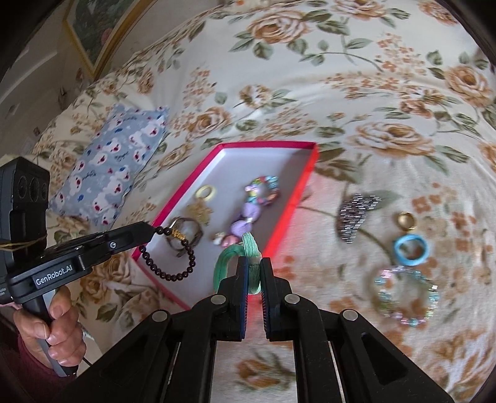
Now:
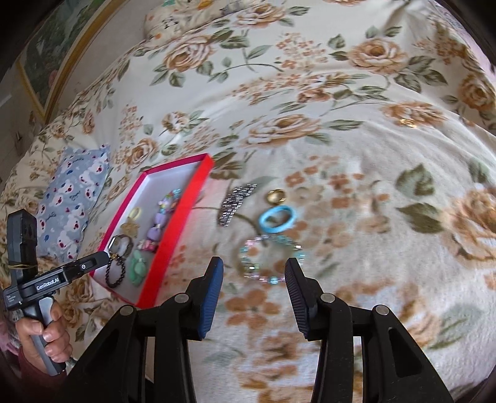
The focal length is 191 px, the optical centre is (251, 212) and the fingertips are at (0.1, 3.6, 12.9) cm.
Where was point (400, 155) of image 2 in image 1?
out of view
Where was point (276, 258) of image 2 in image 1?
[412, 295]
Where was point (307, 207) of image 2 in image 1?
[435, 242]
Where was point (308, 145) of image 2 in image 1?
[428, 167]
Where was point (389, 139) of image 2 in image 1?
[491, 185]
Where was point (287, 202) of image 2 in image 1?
[416, 230]
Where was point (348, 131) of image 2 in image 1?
[459, 164]
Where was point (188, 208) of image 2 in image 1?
[294, 206]
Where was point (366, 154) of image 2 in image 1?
[477, 197]
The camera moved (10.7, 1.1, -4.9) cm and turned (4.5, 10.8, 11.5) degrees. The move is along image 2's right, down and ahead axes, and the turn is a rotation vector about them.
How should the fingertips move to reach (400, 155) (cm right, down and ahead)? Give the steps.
Match in image 1: out of view, so can't triangulate
Depth by eye ~ 18.4 cm
Right of the camera ~ 19.4 cm
Down from the camera ~ -7.4 cm
From the fingertips = (right, down, depth) - fingertips = (19.4, -7.4, 18.4) - (0.1, 3.6, 12.9) = (19.3, -11.0, 5.5) cm
Between the fingers? no
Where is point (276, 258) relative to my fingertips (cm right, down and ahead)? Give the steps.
Match in image 1: (412, 295)
Lens distortion: too large to triangulate
Depth by eye ~ 18.0 cm
Right of the camera = (x - centre x) * depth / focal length = (276 - 251) * 18.0 / 191 = 2.4 cm
Down from the camera = (y - centre y) * depth / focal length = (258 - 212) * 18.0 / 191 = 4.3 cm
From the fingertips = (right, down, depth) - fingertips = (2.4, 4.3, 18.0) - (0.1, 3.6, 12.9) = (2.3, 0.7, 5.1) cm
Between the fingers? no
